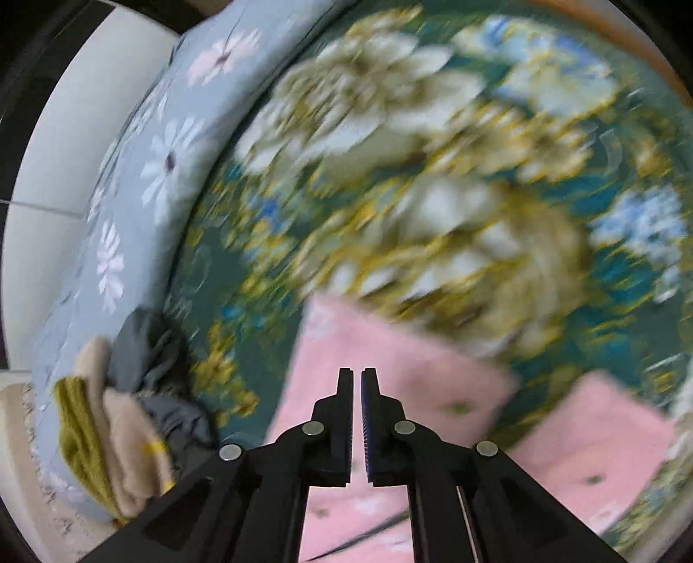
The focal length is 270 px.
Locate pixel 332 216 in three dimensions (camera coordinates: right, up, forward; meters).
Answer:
(-0.016, 0.078, 0.228)

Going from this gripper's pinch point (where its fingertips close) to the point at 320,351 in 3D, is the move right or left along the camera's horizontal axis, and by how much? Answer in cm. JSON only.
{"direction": "left", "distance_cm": 2.7}

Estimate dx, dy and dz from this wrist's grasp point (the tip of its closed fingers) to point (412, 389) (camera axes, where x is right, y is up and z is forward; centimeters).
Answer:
(4.7, -2.9, 6.4)

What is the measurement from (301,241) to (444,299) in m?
0.137

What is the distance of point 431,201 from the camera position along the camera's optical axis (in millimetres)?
195

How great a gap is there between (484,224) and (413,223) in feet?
0.185

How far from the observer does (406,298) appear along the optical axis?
0.199 m

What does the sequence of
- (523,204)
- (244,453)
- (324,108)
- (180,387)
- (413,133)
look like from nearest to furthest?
1. (244,453)
2. (523,204)
3. (413,133)
4. (324,108)
5. (180,387)

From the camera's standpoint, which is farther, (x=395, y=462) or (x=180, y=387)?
(x=180, y=387)

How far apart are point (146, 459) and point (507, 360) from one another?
42.2cm

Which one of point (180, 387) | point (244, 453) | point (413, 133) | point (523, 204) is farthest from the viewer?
point (180, 387)

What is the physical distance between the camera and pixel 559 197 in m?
0.151

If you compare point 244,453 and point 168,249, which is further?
point 168,249

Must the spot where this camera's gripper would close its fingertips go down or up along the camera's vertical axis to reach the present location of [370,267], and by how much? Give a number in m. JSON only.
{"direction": "up", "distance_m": 0.066}

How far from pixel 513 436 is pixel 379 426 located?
0.151 metres

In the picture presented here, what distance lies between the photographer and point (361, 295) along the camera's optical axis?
214mm

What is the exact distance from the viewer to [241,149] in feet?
0.935

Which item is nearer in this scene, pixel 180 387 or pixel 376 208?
pixel 376 208

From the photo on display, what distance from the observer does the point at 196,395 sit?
0.303m

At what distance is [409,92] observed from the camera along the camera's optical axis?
201 millimetres

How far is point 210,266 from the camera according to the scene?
292 mm

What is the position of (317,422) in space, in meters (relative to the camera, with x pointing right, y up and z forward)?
(-0.011, -0.039, 0.081)

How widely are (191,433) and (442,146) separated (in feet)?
1.365

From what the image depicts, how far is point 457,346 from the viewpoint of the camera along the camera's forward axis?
18.2 centimetres

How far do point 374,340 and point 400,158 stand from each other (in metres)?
0.158

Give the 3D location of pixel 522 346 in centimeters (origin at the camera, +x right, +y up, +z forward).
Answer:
(12.5, -3.1, 16.2)

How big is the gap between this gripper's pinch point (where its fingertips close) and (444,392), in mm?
93
